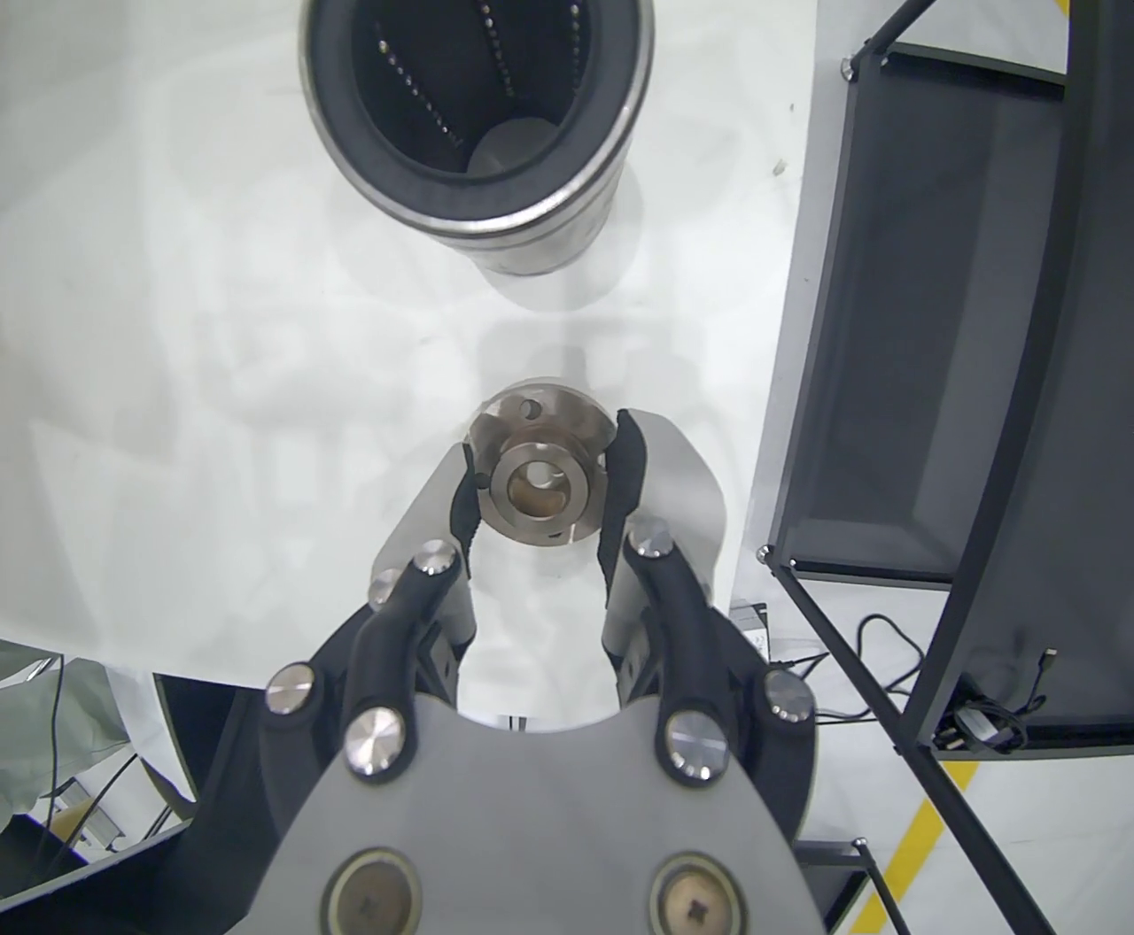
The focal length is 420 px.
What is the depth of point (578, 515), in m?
0.118
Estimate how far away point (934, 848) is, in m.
0.923
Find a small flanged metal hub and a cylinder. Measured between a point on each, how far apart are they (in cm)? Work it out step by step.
Small flanged metal hub: pixel (540, 477), depth ~ 11.9 cm
Cylinder: pixel (480, 134), depth ~ 11.6 cm
Offset in the image plane ~ 9.9 cm
Depth offset = 11.9 - 11.6 = 0.3 cm
Straight-line distance = sqrt(offset in the image plane**2 + depth offset**2) = sqrt(9.9**2 + 0.3**2) = 9.9 cm
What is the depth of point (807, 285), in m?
0.676
